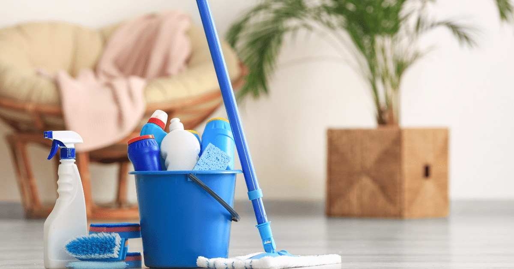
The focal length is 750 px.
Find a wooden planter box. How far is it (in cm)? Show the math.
Pixel: (388, 173)
Opposite edges: (327, 174), (446, 171)
Apparent size = √((446 - 327)² + (174 - 171)²) = 119 px
Actual size ≈ 50.6 cm
Distance = focal length · actual size / apparent size = 750 · 50.6 / 119 = 318.9 cm
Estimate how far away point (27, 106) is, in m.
2.787
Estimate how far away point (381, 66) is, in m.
3.263
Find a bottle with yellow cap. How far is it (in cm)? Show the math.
Pixel: (219, 137)
Opposite edges: (210, 119), (233, 168)
Apparent size = √((233 - 210)² + (168 - 119)²) = 54 px
Actual size ≈ 12.0 cm
Distance = focal length · actual size / apparent size = 750 · 12.0 / 54 = 166.7 cm
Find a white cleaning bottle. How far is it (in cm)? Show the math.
Pixel: (179, 147)
Opposite edges: (175, 118), (182, 169)
Apparent size = √((182 - 175)² + (169 - 118)²) = 51 px
Actual size ≈ 11.3 cm
Distance = focal length · actual size / apparent size = 750 · 11.3 / 51 = 166.2 cm
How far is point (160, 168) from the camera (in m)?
1.618
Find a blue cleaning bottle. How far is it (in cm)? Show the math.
Pixel: (156, 130)
Opposite edges: (155, 110), (162, 169)
Apparent size = √((162 - 155)² + (169 - 110)²) = 59 px
Actual size ≈ 13.4 cm
Distance = focal length · actual size / apparent size = 750 · 13.4 / 59 = 170.3 cm
